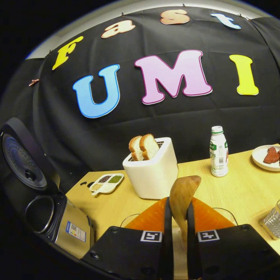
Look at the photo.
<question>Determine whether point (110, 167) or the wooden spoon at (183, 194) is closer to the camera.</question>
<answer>The wooden spoon at (183, 194).</answer>
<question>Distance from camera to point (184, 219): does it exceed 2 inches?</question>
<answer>Yes.</answer>
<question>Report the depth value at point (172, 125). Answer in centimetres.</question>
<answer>59.6 centimetres.</answer>
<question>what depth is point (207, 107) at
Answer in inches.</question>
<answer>20.8 inches.</answer>
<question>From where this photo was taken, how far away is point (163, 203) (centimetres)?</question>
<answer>11.7 centimetres.</answer>
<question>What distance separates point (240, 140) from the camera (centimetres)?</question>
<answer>52.4 centimetres.</answer>
